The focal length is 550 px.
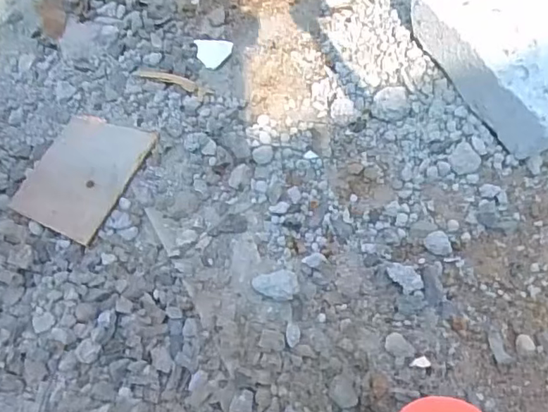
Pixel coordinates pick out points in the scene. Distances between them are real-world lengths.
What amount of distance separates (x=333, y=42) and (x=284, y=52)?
63 millimetres

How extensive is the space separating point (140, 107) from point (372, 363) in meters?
0.412

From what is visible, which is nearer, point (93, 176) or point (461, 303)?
point (461, 303)

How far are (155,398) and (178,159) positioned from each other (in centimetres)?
27.6

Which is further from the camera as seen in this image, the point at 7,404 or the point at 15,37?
the point at 15,37

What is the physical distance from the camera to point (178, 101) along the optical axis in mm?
701

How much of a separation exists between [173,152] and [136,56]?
16.3 cm

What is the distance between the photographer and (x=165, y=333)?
1.850ft

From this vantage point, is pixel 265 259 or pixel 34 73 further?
pixel 34 73

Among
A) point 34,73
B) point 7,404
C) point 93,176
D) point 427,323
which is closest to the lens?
point 7,404

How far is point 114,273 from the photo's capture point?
1.973 feet

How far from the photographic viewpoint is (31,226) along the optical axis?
0.616m

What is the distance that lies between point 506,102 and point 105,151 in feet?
1.488

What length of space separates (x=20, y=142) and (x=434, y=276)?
1.659 feet

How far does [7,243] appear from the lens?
1.992ft

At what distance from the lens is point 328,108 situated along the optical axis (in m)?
0.657

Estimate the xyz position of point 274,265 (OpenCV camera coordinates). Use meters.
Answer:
(0.000, 0.066, 0.606)

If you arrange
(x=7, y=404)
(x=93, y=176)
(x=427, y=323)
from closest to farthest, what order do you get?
(x=7, y=404), (x=427, y=323), (x=93, y=176)

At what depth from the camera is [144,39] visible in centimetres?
74.4

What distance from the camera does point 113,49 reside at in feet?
2.409

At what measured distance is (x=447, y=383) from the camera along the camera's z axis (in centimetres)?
54.7

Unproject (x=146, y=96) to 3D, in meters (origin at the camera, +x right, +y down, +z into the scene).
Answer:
(-0.163, -0.140, 0.701)

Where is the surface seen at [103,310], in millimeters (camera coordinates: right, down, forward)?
(-177, 108, 570)
